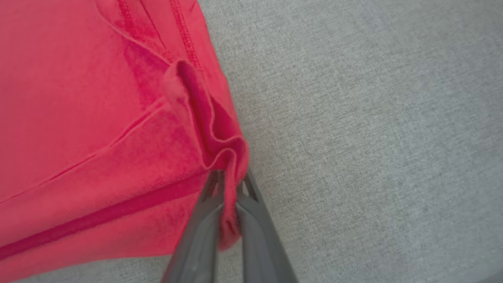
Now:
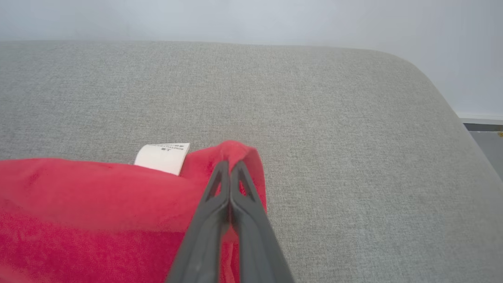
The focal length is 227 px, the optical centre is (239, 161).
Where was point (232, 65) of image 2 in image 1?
out of view
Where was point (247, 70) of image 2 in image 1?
out of view
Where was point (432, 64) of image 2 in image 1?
out of view
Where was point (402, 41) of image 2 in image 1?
out of view
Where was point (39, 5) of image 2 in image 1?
out of view
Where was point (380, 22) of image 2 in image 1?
out of view
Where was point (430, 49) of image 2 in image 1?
out of view
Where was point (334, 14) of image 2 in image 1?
out of view
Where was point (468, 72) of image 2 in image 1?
out of view
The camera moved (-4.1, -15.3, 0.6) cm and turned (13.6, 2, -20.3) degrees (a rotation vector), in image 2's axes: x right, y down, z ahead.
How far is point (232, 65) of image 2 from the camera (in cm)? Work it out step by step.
In image 1: out of view, so can't triangulate
Estimated depth ≈ 28.3 cm
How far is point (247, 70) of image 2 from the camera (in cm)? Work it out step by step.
In image 1: out of view, so can't triangulate
Estimated depth ≈ 28.0 cm
